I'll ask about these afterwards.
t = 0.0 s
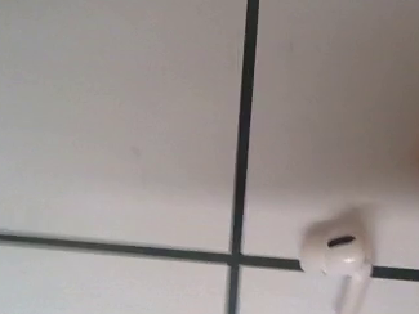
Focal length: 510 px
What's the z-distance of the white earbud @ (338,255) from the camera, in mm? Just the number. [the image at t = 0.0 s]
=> 156
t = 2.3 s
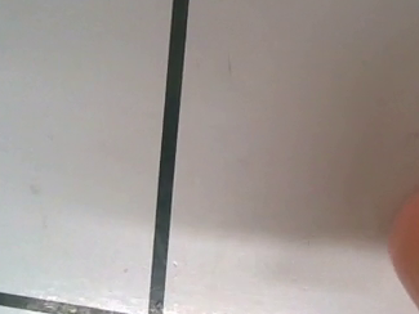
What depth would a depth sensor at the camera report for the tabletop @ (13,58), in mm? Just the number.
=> 135
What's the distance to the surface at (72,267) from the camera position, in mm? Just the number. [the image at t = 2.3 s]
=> 141
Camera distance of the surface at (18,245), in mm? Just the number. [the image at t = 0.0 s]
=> 182
